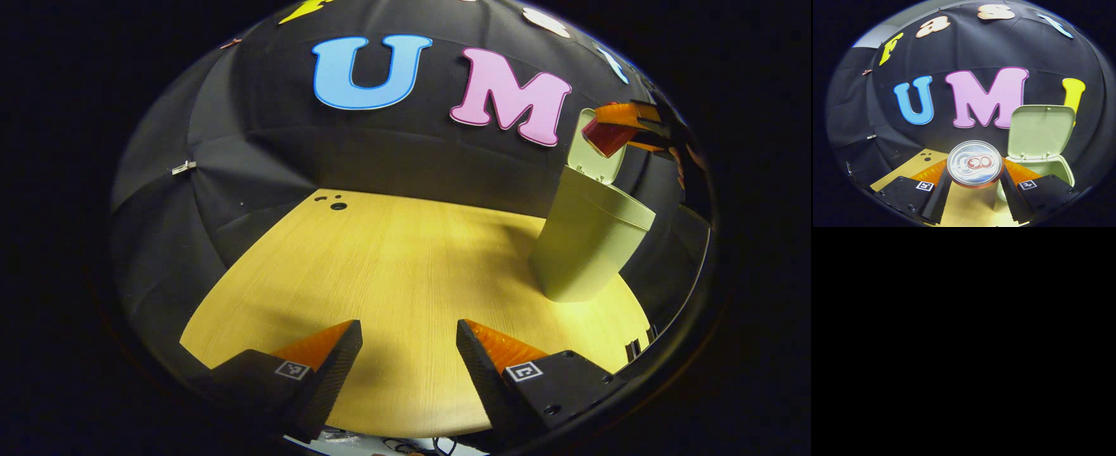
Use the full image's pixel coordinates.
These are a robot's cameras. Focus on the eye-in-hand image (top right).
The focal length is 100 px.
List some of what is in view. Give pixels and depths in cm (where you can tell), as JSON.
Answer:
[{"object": "open bin", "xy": [1065, 172]}, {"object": "pop can", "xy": [974, 164], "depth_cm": 8.6}]

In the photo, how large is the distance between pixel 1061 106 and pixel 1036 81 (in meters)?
0.200

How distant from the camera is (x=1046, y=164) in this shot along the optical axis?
0.207m

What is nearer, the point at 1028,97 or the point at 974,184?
the point at 974,184

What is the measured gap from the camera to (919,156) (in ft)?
2.382

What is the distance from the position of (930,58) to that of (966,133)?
481 millimetres

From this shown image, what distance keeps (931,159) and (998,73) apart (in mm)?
768

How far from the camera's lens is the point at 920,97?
49.4cm

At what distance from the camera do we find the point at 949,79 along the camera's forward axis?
1.398ft

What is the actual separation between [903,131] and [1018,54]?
864mm

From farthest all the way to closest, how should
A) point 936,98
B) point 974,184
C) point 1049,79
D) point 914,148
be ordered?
point 914,148 > point 936,98 > point 1049,79 > point 974,184

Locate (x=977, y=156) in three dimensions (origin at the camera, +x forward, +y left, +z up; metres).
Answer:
(0.091, -0.012, -0.048)

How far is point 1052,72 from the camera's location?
26.5 cm

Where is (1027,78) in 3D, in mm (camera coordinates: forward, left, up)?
(322, -246, 163)

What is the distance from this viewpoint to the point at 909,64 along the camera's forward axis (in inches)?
17.31

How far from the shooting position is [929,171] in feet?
0.303

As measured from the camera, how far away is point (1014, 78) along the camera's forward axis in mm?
343

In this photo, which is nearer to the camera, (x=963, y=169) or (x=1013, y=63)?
(x=963, y=169)
